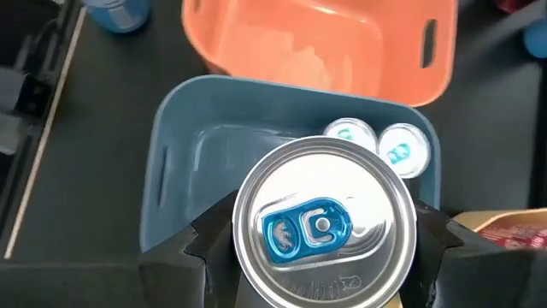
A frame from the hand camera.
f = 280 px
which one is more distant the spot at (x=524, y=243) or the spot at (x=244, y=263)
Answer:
spot at (x=524, y=243)
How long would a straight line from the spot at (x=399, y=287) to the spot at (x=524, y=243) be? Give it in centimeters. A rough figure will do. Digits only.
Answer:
37
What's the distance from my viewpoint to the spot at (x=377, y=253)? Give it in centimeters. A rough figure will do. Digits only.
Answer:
8
